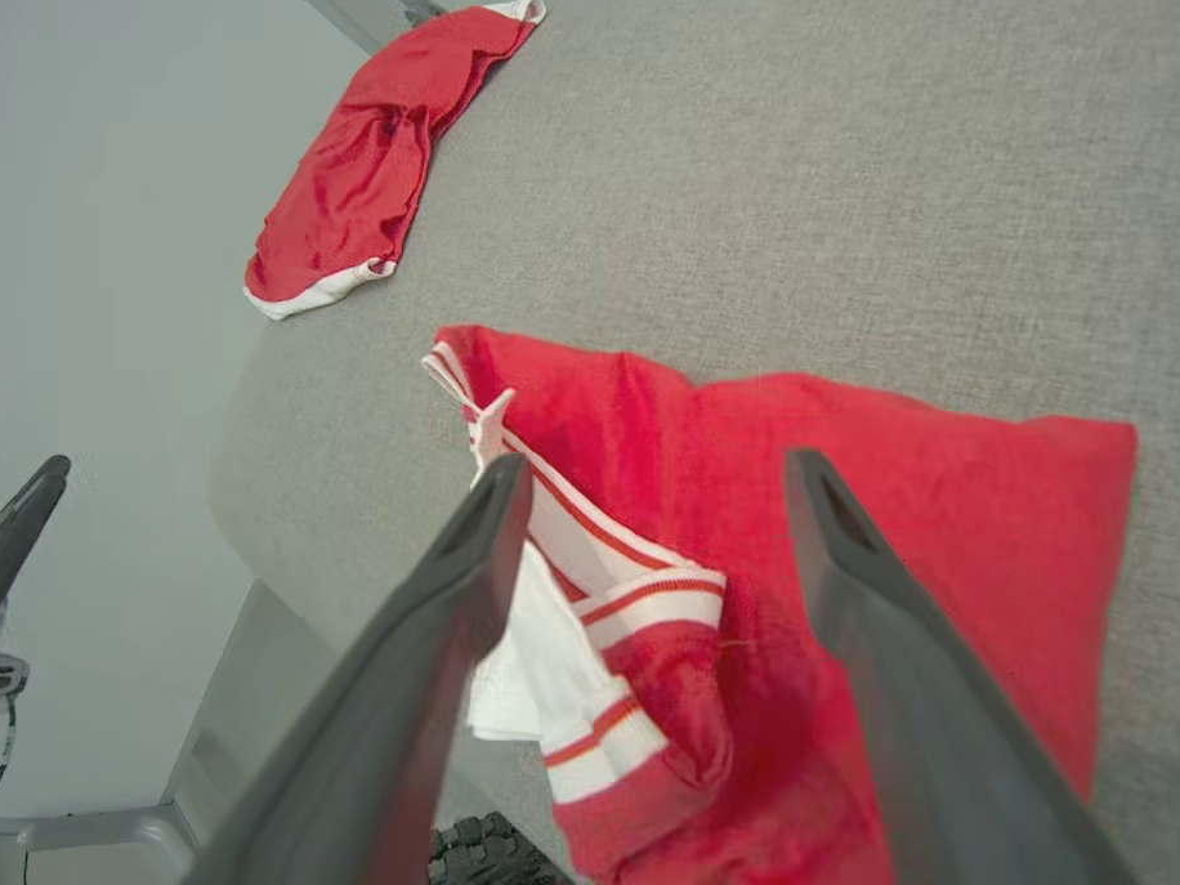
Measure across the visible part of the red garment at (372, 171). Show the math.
Real size: about 27.5 cm
Edges: (286, 314), (472, 8)
Size in pixels = sqrt((472 - 286)^2 + (314 - 8)^2) = 358 px
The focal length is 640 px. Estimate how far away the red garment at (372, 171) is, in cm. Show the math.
Distance = focal length * real size / size in pixels = 640 * 27.5 / 358 = 49.2 cm
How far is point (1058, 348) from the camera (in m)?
0.173
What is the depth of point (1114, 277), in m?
0.171
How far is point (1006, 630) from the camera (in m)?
0.147
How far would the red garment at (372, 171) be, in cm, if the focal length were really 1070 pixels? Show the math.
Distance = focal length * real size / size in pixels = 1070 * 27.5 / 358 = 82.2 cm
